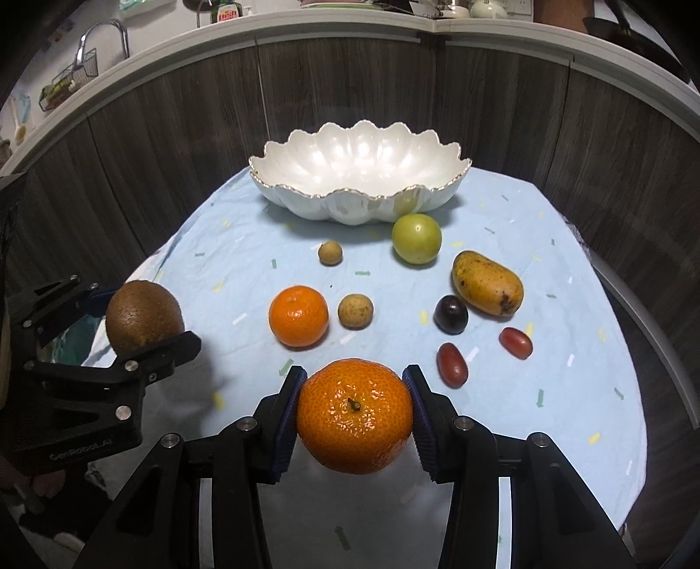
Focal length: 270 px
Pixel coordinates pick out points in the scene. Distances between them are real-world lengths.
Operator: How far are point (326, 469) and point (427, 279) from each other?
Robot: 18.0 centimeters
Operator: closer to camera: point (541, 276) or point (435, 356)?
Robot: point (435, 356)
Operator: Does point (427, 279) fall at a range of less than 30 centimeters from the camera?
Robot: yep
